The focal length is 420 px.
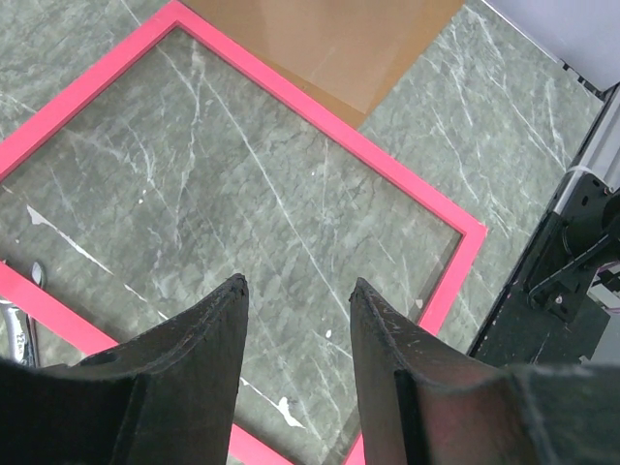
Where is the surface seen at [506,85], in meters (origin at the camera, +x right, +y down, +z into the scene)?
(0.267, -0.199, 0.561)

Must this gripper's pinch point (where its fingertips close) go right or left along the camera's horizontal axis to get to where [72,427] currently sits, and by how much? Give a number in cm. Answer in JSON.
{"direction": "left", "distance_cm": 2.5}

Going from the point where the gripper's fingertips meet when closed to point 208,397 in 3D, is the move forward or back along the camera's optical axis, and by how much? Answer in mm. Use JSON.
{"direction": "back", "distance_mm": 50}

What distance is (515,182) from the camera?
521 mm

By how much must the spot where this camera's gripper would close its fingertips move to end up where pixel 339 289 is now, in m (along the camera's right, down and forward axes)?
(0.035, 0.040, 0.285)

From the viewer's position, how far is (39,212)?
15.34 inches

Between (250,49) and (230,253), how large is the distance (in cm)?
23.8

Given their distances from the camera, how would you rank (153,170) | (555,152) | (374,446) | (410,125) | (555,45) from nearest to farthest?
1. (374,446)
2. (153,170)
3. (410,125)
4. (555,152)
5. (555,45)

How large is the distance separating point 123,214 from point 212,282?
108 mm

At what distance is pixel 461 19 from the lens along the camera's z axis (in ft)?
1.887

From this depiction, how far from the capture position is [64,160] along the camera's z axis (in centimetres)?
40.7

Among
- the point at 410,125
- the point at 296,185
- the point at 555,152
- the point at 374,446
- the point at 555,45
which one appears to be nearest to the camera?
the point at 374,446

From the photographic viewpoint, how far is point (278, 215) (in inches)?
17.35

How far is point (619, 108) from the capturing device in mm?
597

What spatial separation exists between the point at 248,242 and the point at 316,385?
0.155 meters

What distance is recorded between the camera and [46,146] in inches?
16.00

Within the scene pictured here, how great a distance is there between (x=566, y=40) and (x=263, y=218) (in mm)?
544

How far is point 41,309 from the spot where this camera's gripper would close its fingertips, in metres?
0.296

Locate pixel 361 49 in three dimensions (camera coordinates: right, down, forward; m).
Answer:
(0.064, -0.226, 0.517)

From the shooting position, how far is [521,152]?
1.757 ft

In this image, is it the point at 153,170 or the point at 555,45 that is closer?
the point at 153,170

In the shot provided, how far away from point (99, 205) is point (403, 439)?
406mm

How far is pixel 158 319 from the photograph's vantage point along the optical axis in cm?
38.8

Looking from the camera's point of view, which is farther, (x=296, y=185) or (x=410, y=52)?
(x=410, y=52)

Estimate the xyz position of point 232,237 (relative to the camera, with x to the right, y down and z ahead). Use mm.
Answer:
(-78, 5, 424)

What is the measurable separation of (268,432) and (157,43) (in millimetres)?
421

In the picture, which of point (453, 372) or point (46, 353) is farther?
point (46, 353)
